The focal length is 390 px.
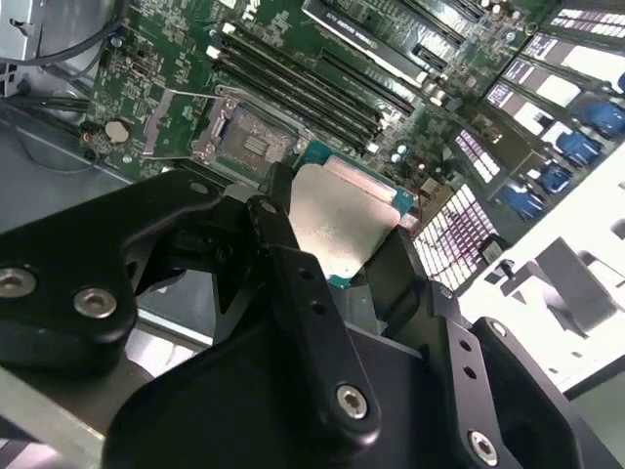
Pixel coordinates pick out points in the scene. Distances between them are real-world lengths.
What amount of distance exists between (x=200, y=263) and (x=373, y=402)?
0.060m

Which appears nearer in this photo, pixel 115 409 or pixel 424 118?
pixel 115 409

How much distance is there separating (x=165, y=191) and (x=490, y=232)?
0.750ft

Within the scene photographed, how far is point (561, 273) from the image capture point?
0.340 metres

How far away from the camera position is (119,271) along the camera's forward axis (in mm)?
68

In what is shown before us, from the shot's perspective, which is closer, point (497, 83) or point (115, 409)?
point (115, 409)

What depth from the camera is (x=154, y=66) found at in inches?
12.47

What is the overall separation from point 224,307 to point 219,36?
0.830 ft

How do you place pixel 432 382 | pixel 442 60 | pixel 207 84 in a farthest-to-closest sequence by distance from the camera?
pixel 207 84
pixel 442 60
pixel 432 382

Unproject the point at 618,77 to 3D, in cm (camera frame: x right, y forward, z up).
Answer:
(16.6, 20.7, 8.4)

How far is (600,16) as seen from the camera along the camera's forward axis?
237mm

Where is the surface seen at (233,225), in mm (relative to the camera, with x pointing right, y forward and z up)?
(-21, 106, 2)

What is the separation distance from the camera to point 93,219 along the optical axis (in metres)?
0.076

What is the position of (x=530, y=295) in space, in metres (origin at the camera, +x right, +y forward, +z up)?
(0.261, 0.455, -0.075)

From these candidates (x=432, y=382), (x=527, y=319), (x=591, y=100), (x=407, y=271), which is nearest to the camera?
(x=432, y=382)

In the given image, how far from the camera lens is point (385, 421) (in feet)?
0.227

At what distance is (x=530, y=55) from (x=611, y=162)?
0.152 metres

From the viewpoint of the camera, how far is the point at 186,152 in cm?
35.7

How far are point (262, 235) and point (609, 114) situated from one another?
214mm

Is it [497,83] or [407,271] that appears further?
[497,83]

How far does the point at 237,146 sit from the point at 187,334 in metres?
0.170

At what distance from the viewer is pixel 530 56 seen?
0.297m

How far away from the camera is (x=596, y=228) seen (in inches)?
15.69
